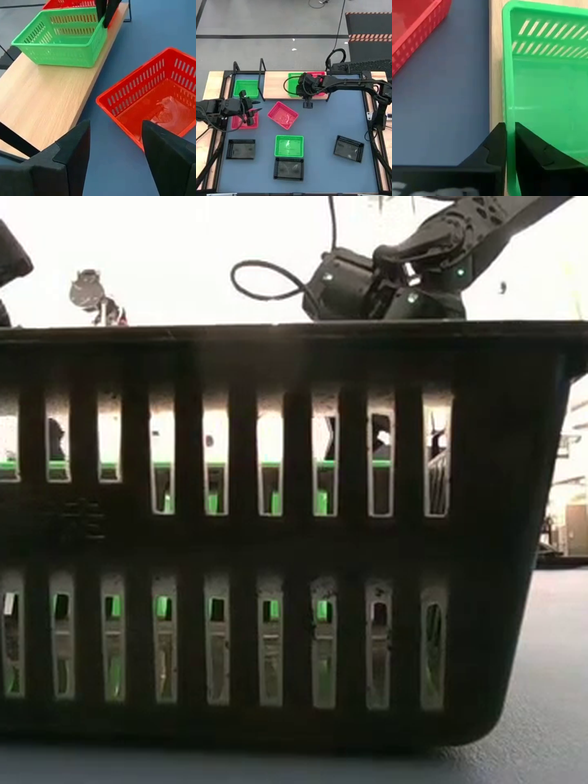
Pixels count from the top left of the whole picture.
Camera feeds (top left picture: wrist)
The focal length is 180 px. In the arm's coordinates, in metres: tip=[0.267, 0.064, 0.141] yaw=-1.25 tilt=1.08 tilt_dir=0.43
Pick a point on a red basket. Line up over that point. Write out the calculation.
Red basket: pixel (170, 98)
Going straight down, the gripper lands at: (132, 192)
Gap right in the image ≈ 0.079 m
Gap up in the image ≈ 0.135 m
Image right, in the arm's axes = (cos(yaw), sin(yaw)) = (cos(-1.25), sin(-1.25)) = (0.315, -0.949)
Image up, in the arm's axes = (-sin(yaw), cos(yaw)) = (0.949, 0.315)
Move = gap right × image right + gap up × image up = 0.079 × (0.315, -0.949) + 0.135 × (0.949, 0.315) = (0.153, -0.032) m
Target = tip + move = (0.267, 0.064) + (0.153, -0.032) = (0.420, 0.032) m
Distance to move = √(0.153² + (-0.032)²) = 0.156 m
Already lined up (within 0.02 m)? 0.156 ≥ 0.02, so no
